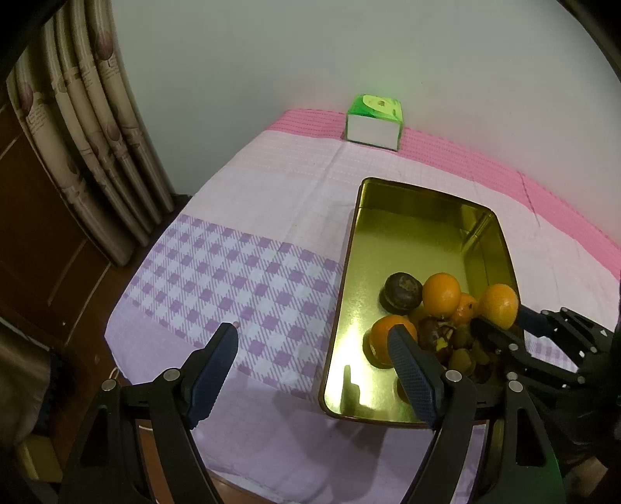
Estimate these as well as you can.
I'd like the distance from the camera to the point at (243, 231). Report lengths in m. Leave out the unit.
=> 0.27
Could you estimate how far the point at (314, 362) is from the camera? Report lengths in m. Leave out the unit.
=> 0.19
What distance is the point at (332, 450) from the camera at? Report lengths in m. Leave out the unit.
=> 0.15
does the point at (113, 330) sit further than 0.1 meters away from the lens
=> Yep
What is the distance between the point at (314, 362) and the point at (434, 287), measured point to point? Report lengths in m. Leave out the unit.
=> 0.12
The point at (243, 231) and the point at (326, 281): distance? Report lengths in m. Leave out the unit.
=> 0.11
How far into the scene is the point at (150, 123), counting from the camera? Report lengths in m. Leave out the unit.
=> 0.64
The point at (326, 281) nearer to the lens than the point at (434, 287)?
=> Nope
